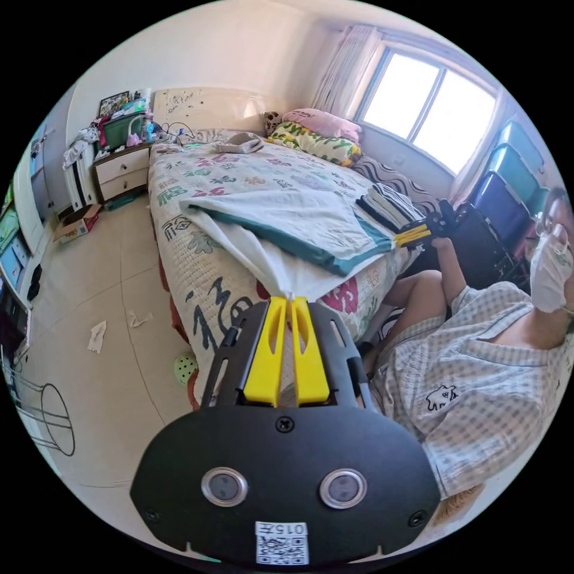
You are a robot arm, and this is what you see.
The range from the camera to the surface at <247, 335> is 9 centimeters.
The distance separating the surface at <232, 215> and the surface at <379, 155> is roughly 222 centimeters.
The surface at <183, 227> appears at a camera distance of 32 centimeters.
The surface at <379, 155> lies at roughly 144 centimeters from the camera.
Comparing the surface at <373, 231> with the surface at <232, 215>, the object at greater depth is the surface at <373, 231>.
